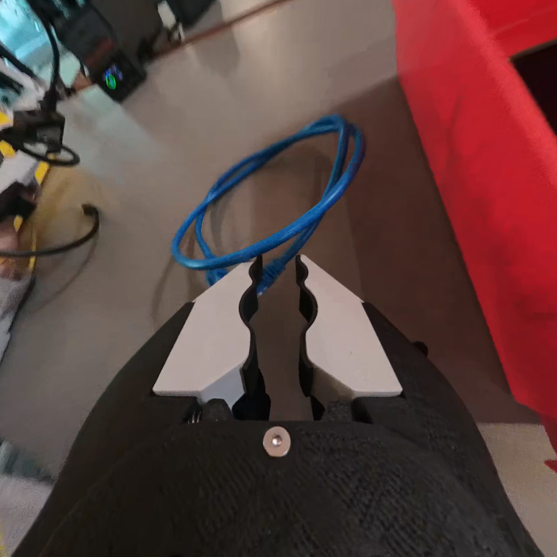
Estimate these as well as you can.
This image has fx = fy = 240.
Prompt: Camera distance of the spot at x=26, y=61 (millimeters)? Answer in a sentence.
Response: The spot at x=26, y=61 has a depth from the camera of 3499 mm.

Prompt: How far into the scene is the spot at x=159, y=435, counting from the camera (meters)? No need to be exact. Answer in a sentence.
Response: Measured from the camera, the spot at x=159, y=435 is 0.05 m away.

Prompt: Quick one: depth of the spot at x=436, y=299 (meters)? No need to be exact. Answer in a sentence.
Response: The z-distance from the camera to the spot at x=436, y=299 is 0.15 m.

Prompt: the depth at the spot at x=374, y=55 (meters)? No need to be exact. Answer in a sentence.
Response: Measured from the camera, the spot at x=374, y=55 is 0.23 m away.

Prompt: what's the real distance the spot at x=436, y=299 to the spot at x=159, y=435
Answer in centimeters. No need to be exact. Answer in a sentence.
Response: The real-world distance between the spot at x=436, y=299 and the spot at x=159, y=435 is approximately 16 cm.

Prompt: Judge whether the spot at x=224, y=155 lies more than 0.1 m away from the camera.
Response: yes

